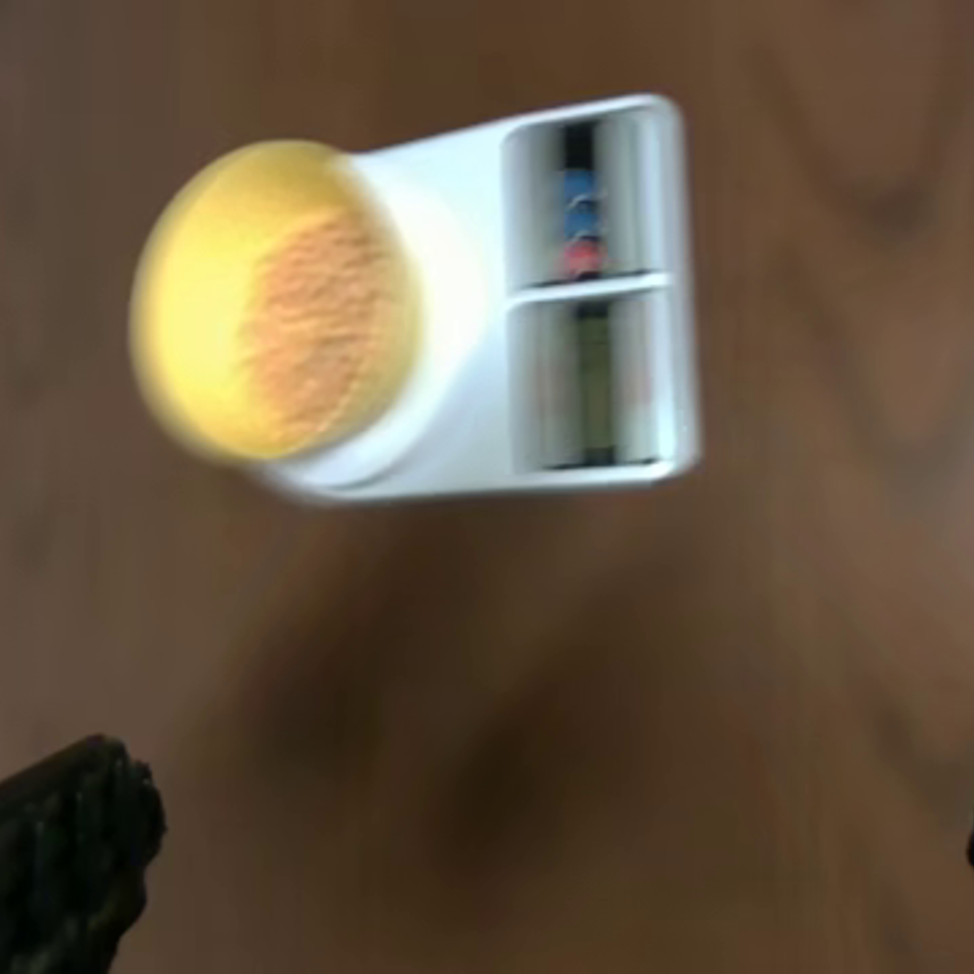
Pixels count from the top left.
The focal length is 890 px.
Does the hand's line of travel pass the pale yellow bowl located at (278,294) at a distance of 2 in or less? Nope
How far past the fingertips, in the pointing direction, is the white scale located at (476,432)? 10.2 in or so.
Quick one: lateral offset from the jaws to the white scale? My estimate is 1.5 in to the left.
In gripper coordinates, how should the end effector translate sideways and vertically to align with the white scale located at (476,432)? In the gripper's frame, pointing the fingers straight at the white scale located at (476,432) calls for a shift of 1.5 in to the left and 2.5 in down.
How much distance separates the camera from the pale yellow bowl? The camera is 14.6 in from the pale yellow bowl.
